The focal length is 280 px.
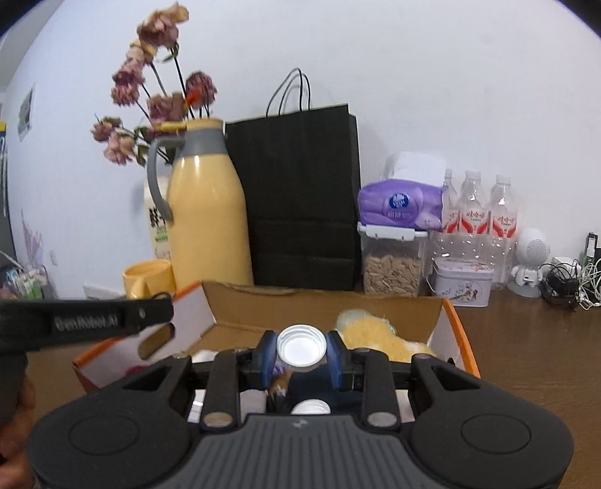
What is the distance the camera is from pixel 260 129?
46.3 cm

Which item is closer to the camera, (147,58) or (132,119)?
(147,58)

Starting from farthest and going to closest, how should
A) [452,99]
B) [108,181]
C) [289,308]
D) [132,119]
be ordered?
[108,181], [132,119], [452,99], [289,308]

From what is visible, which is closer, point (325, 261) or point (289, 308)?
point (289, 308)

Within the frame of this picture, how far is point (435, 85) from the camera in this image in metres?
0.41

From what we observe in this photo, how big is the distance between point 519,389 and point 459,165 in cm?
41.6

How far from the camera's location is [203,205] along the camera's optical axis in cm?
38.3

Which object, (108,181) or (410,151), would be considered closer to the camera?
(410,151)

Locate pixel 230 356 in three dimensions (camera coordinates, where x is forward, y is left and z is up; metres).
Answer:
(0.091, 0.024, -0.029)

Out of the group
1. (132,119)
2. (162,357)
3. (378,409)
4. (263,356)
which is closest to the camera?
(378,409)

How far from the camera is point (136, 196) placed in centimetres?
74.2

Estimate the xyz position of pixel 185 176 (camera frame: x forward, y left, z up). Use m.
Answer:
(0.374, 0.173, 0.141)

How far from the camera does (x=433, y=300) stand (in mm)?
290

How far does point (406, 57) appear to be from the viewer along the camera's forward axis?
0.41 metres

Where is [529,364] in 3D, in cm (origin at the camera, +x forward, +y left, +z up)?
(24.7, -28.4, -11.6)

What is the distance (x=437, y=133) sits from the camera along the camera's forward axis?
1.467 ft

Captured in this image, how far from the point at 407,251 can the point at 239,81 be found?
1.729 ft

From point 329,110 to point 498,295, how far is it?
17.65 inches

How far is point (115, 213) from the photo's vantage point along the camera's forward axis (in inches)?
31.46

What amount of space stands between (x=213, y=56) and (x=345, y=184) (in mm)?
504

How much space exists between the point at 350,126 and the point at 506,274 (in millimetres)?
413

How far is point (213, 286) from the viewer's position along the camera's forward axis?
0.37 metres

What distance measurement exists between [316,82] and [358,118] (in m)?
0.12
